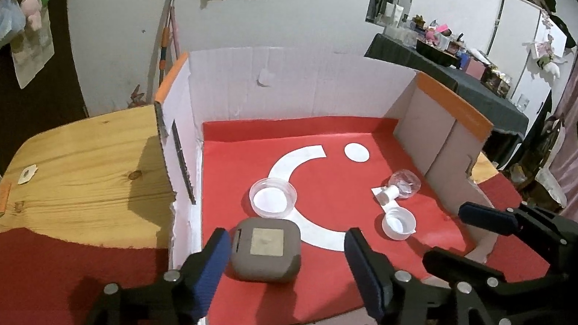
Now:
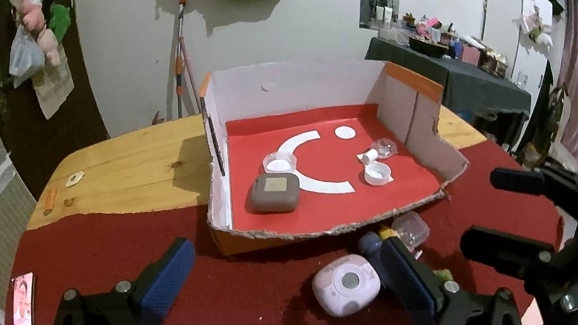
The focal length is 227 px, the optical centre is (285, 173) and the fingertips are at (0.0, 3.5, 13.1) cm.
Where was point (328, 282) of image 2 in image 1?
out of view
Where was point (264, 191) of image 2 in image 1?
[250, 253]
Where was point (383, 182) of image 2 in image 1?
[405, 237]
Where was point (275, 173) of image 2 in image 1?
[266, 217]
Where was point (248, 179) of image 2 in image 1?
[227, 213]
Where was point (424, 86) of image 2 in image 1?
[467, 115]
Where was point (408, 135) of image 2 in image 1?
[432, 167]
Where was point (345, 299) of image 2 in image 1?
out of view
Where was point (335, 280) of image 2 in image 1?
out of view
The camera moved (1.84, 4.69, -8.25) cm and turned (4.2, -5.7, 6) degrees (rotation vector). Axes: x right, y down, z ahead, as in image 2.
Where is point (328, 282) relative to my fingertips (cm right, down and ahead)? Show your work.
Same point in image 1: out of view, so can't triangulate
Depth by eye ≈ 15.1 cm
Right of the camera ≈ 3.2 cm
Down from the camera ≈ 8.0 cm
Offset = (right, down, depth) - fingertips = (3.2, 8.0, 15.1) - (0.0, 3.5, 13.1) = (3.2, 4.5, 2.0) cm
Between the fingers? no
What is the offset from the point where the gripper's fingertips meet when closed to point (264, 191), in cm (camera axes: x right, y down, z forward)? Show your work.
Same point in image 1: (250, 253)
Lens distortion: small
Without the rotation = (250, 253) rotated by (-4.2, 5.7, -6) degrees = (282, 274)
Shift in y = 274 - 191 = 83 px
Pixels from centre = 274 - 173 = 101 px
Depth = (focal length * move down - pixels from centre * move ahead) / shift = (227 * 4.69 - 101 * (-8.25)) / 83 = (1064.63 - (-833.25)) / 83 = 1897.88 / 83 = 22.9 cm
Right of the camera = (x - centre x) * depth / focal length = (264 - 285) * 22.9 / 227 = -2.1 cm
Down from the camera = (y - centre y) * depth / focal length = (191 - 173) * 22.9 / 227 = 1.8 cm
Offset = (right, down, depth) - fingertips = (-2.1, 1.8, 22.9) - (0.0, 3.5, 13.1) = (-2.1, -1.7, 9.8) cm
Between the fingers? no
